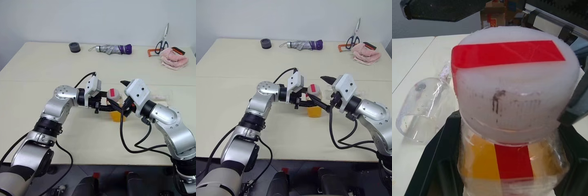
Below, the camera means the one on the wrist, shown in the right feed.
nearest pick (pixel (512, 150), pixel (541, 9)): pixel (512, 150)
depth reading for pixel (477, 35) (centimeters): 6.5
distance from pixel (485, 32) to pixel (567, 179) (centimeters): 6.7
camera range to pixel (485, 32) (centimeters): 6.5
